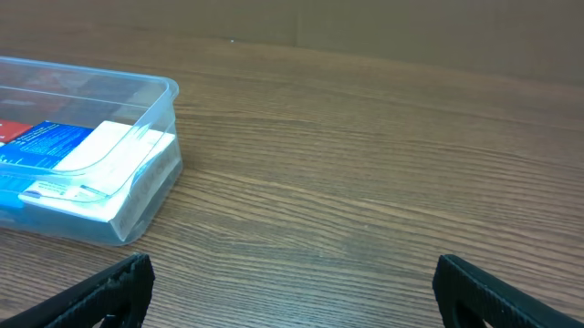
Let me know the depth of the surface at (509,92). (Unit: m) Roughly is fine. ~0.49m.
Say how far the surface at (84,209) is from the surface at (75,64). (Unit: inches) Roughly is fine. ~15in.
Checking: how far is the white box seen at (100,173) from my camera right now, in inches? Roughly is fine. ~8in.
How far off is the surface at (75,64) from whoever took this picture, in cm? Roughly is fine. ~50cm.
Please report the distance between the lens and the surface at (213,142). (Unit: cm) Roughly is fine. ~36cm.
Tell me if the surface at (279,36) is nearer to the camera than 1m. Yes.
